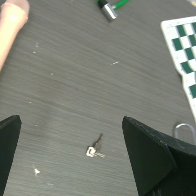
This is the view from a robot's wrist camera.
Operator: What's the distance from my viewpoint to point column 45, row 176?
Robot: I'd say 31.4 cm.
Operator: Next, the distance between point column 33, row 62 and point column 123, row 141.
Robot: About 26.1 cm.
Operator: What's the distance from my viewpoint to point column 33, row 62?
Robot: Estimated at 33.6 cm.
Operator: depth of point column 155, row 64
Robot: Around 49.7 cm.
Operator: camera to point column 20, row 45 longer than camera to point column 148, row 99? (Y/N)
Robot: N
Operator: Estimate how far from the lens point column 169, row 103 is.
Robot: Around 49.8 cm.
